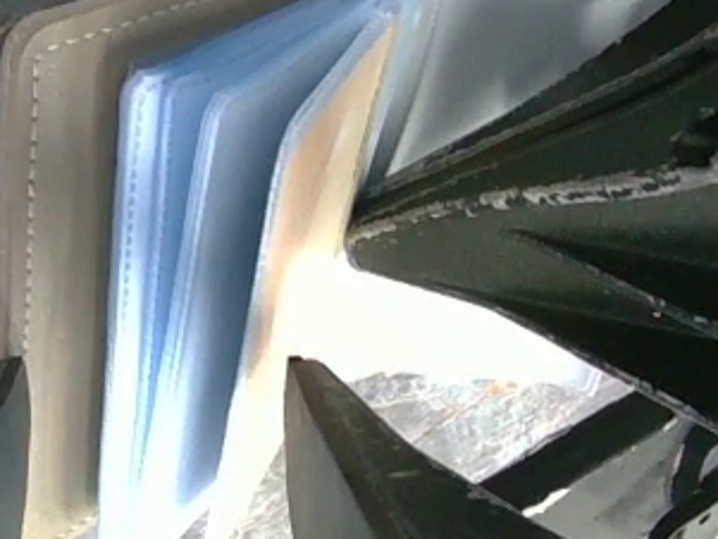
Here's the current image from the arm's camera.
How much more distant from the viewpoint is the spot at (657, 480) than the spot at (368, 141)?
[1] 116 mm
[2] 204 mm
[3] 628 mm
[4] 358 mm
2

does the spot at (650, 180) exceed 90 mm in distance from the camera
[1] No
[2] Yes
2

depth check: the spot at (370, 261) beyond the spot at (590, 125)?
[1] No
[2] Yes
2

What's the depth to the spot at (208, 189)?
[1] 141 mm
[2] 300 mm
1

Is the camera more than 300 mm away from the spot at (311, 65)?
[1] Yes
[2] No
2

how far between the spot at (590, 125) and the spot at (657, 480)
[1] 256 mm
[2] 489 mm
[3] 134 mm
1

